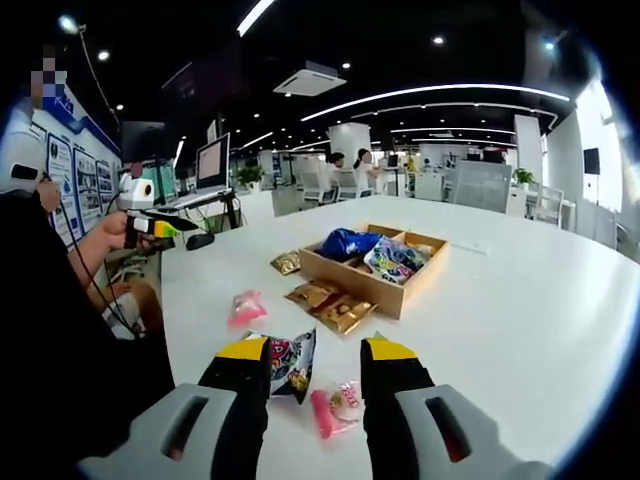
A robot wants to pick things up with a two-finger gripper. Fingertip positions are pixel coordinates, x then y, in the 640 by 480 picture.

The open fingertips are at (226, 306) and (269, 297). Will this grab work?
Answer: Yes

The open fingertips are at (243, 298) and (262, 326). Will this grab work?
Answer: Yes

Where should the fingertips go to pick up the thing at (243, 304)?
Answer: [[224, 317], [269, 304]]

